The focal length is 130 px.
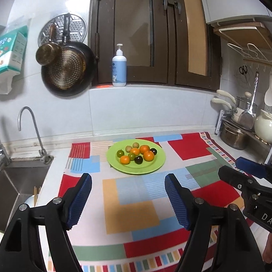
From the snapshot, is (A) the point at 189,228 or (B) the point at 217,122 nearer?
(A) the point at 189,228

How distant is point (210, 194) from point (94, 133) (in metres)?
0.518

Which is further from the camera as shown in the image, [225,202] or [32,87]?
[32,87]

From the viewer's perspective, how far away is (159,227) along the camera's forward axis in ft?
0.786

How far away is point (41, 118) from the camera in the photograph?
454 mm

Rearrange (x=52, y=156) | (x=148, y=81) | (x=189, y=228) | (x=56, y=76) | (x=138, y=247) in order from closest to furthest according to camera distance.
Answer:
(x=189, y=228), (x=138, y=247), (x=56, y=76), (x=52, y=156), (x=148, y=81)

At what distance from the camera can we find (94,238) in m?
0.205

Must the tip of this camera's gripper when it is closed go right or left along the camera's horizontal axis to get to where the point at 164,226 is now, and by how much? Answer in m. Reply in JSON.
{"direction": "right", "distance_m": 0.080}

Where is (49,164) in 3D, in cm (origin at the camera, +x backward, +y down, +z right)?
(-43.5, 11.4, -35.9)

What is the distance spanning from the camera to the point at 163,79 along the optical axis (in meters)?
0.586

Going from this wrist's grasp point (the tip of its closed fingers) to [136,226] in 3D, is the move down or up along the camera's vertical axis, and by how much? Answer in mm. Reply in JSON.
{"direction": "down", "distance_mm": 166}

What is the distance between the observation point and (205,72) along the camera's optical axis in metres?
0.621

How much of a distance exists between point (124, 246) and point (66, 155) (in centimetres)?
41.7

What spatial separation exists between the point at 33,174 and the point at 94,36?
63.2 centimetres

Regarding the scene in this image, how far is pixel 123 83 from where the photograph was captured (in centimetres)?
50.1

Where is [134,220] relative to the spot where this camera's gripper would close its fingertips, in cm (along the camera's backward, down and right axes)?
(-12.9, 15.9, 0.6)

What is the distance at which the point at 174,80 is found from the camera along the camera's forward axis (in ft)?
1.962

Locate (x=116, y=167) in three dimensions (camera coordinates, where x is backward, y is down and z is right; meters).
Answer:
(-0.406, 0.102, -0.062)

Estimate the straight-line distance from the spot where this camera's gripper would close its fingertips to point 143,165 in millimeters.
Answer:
320

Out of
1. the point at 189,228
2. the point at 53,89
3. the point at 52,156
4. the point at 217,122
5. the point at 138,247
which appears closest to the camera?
the point at 189,228

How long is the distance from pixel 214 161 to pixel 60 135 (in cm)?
69.2

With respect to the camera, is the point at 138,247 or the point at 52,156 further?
the point at 52,156

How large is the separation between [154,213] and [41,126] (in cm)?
56.7

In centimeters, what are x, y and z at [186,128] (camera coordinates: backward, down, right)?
(-65.2, -4.1, 27.3)

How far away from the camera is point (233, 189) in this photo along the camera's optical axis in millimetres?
324

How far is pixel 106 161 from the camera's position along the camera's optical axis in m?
0.456

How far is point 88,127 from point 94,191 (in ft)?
0.981
